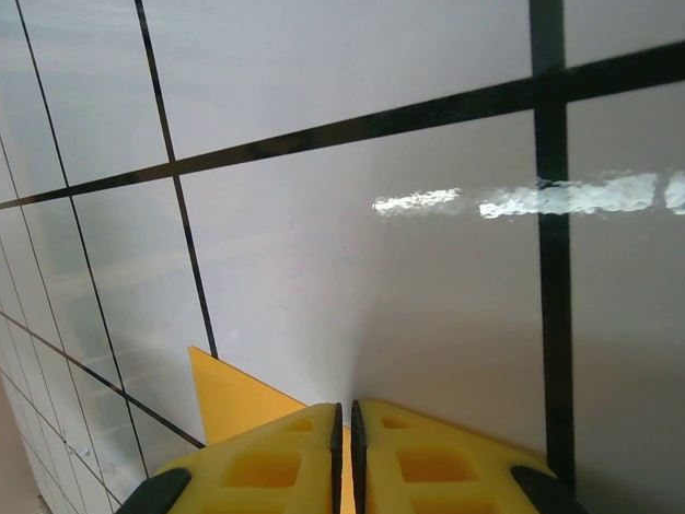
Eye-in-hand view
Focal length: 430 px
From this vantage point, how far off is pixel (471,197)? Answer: Roughly 2.5 inches.
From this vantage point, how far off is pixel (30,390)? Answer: Roughly 16.7 inches.
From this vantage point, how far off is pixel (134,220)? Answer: Roughly 5.9 inches.
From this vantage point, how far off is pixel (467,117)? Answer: Roughly 2.4 inches.
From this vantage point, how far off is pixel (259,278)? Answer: Roughly 4.2 inches.
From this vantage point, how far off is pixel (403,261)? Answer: Roughly 3.0 inches.
